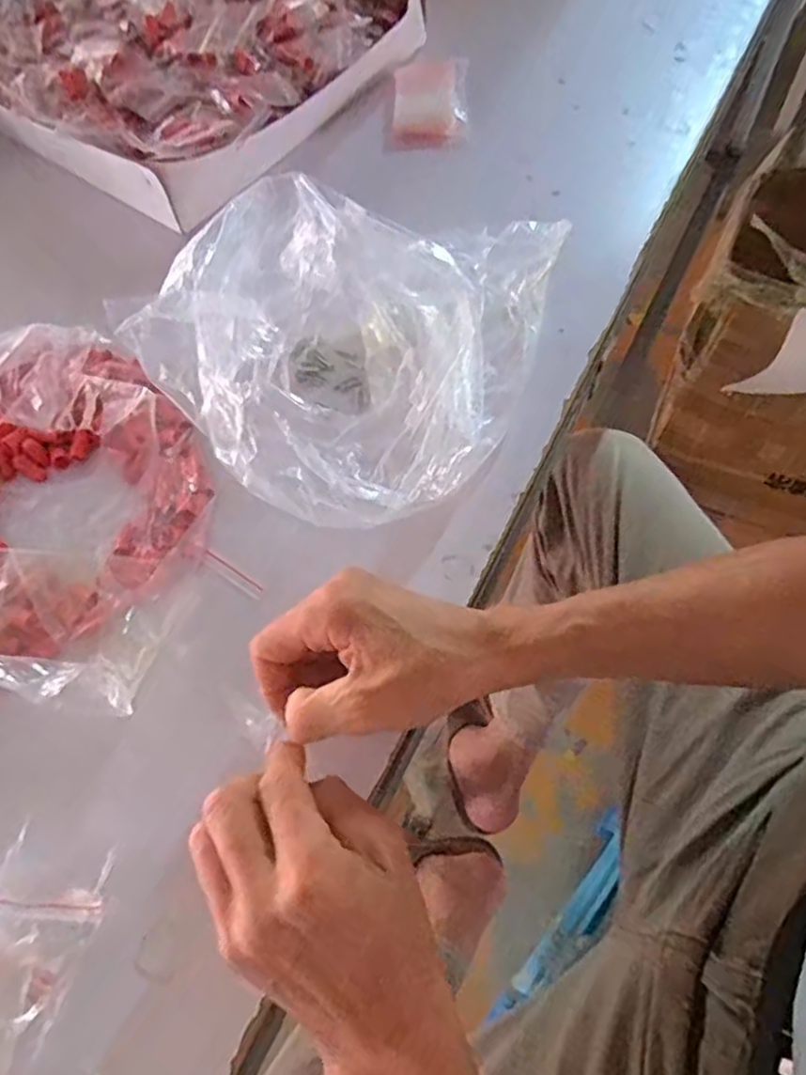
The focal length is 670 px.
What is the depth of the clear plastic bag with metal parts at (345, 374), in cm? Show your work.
Opposite edges: (117, 337), (539, 337)
Real size: about 27.6 cm
Size in pixels = 539 - 117 = 422 px
Depth = focal length * real size / size in pixels = 670 * 27.6 / 422 = 43.8 cm
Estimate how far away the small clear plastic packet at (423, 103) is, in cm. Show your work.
Opposite edges: (424, 59), (424, 148)
Real size: about 8.3 cm
Size in pixels = 148 - 59 = 89 px
Depth = focal length * real size / size in pixels = 670 * 8.3 / 89 = 62.5 cm
